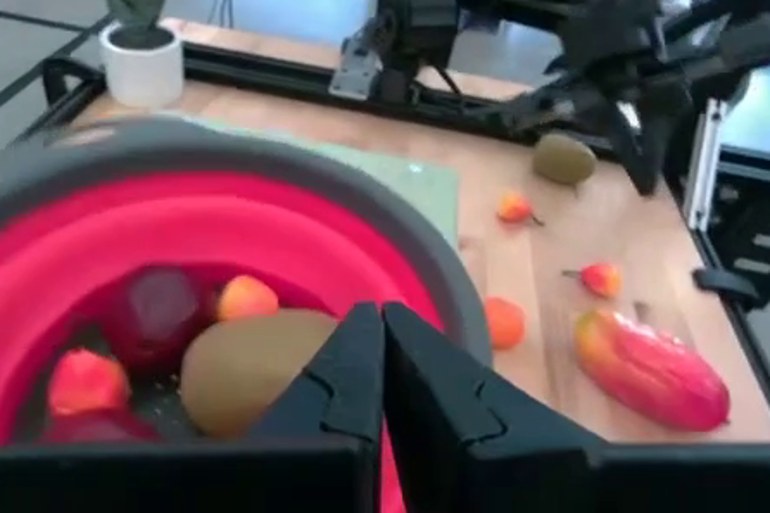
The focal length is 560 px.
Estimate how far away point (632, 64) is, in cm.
39.4
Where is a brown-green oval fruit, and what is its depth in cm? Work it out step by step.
Location: (563, 156)
Opposite edges: (536, 149), (592, 172)
Size in pixels = √((592 - 536)² + (172 - 149)²) = 61 px
Physical size ≈ 6.8 cm
Distance from the camera = focal length × physical size / size in pixels = 560 × 6.8 / 61 = 62.4 cm
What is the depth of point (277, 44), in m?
0.87
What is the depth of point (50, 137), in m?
0.24
